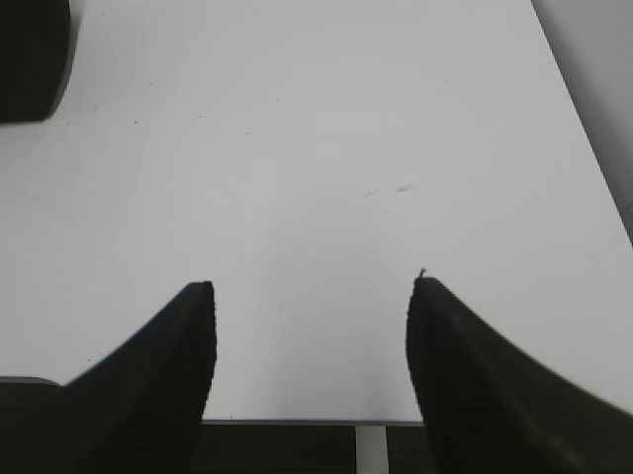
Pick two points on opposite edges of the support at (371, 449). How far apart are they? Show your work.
Actual size ~ 1.9 cm
Opposite edges: (357, 450), (387, 449)
Size in the image = sqrt((387 - 357)**2 + (450 - 449)**2) = 30 px
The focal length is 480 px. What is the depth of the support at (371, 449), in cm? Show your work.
Distance from the camera = focal length * actual size / size in the image = 480 * 1.9 / 30 = 30.4 cm
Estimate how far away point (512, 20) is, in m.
0.515
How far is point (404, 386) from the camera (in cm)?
31.3
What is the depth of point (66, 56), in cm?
45.2
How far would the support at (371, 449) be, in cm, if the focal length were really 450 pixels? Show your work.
Distance from the camera = focal length * actual size / size in the image = 450 * 1.9 / 30 = 28.5 cm
